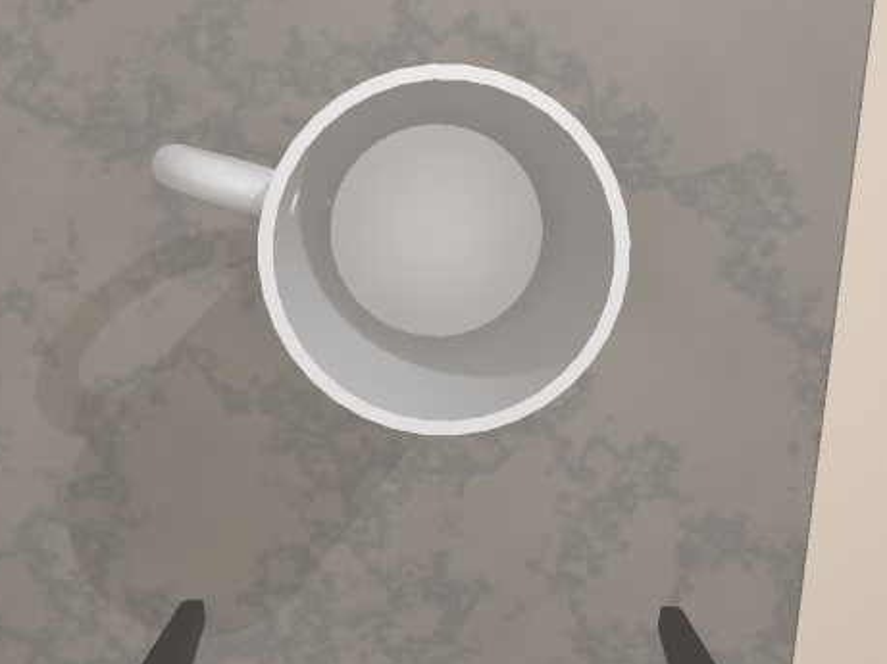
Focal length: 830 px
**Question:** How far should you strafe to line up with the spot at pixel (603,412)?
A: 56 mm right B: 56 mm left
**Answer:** A: 56 mm right

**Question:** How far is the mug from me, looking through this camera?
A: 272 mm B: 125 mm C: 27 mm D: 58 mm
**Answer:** A: 272 mm

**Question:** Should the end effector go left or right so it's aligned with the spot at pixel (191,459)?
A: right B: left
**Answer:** B: left

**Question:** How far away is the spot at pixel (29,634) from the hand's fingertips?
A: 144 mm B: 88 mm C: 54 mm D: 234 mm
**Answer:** D: 234 mm

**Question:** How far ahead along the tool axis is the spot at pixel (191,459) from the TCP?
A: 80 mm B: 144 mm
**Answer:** B: 144 mm

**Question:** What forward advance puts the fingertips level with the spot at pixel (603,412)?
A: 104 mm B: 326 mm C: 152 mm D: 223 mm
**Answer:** C: 152 mm

